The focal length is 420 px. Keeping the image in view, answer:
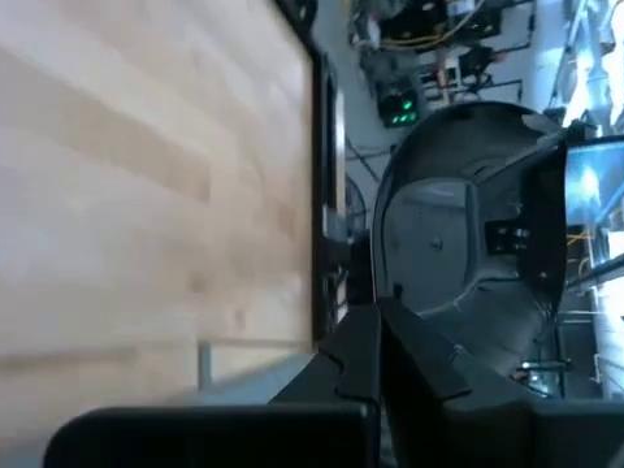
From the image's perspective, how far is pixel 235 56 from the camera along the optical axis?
52.5 cm

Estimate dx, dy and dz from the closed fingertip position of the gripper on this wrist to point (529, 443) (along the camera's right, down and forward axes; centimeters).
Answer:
(0.4, -0.2, -7.3)

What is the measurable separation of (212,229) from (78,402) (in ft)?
0.693

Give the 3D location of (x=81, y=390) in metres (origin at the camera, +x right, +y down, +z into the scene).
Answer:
(-0.163, 0.111, 0.303)

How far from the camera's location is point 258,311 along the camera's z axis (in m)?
0.545

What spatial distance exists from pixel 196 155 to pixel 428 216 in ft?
0.883

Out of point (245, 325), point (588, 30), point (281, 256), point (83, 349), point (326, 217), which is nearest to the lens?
point (83, 349)

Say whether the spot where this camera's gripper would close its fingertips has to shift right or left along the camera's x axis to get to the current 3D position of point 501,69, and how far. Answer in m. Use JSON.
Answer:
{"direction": "right", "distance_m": 2.054}

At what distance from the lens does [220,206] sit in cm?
47.8

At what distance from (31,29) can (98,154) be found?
0.088 m

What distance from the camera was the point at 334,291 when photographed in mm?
754

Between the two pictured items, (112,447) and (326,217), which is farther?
(326,217)

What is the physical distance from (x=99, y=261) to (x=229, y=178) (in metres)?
0.205

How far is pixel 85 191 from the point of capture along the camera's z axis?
315mm

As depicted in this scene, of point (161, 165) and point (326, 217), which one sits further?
point (326, 217)

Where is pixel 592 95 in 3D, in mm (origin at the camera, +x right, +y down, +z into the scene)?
(2970, -1470, 4298)

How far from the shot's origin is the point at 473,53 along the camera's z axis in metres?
4.442

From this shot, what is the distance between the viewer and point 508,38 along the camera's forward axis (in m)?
4.297

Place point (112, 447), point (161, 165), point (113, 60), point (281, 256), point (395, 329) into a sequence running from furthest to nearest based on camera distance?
point (281, 256)
point (161, 165)
point (113, 60)
point (395, 329)
point (112, 447)

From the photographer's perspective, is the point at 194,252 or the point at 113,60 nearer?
the point at 113,60

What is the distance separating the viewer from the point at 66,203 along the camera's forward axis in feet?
0.988

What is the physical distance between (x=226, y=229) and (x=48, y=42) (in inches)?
9.62

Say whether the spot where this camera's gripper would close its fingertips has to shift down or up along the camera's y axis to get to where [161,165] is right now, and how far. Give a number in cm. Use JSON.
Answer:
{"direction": "up", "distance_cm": 8.3}

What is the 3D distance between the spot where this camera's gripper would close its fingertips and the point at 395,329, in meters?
0.025

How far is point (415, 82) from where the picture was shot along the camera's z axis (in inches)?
186.63

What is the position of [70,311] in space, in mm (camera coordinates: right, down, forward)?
(-168, 54, 300)

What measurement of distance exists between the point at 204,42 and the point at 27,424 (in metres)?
0.388
